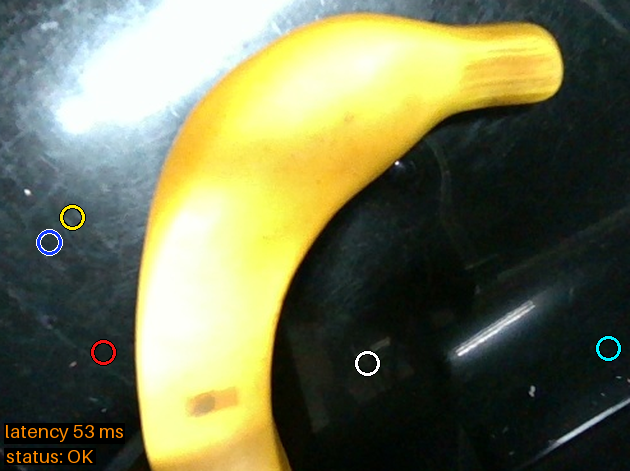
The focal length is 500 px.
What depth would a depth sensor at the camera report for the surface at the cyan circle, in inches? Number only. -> 6.0
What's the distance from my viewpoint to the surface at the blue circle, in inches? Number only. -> 5.5
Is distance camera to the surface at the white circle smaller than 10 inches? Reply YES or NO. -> YES.
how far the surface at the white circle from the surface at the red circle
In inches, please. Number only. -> 3.1
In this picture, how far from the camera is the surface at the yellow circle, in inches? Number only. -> 5.5
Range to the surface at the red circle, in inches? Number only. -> 5.9
